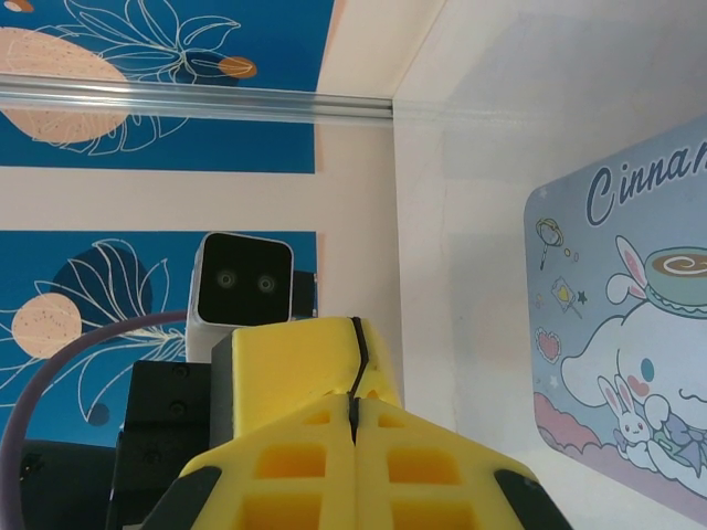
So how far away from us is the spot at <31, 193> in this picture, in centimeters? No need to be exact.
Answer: around 71 cm
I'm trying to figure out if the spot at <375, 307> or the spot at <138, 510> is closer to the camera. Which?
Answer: the spot at <138, 510>
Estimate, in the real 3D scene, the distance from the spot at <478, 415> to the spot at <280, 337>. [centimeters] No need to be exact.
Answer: around 39 cm
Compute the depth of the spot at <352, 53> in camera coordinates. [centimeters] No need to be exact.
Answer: around 67 cm
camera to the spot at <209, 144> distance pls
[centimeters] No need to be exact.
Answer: around 77 cm
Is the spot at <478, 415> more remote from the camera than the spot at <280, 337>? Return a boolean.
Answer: true
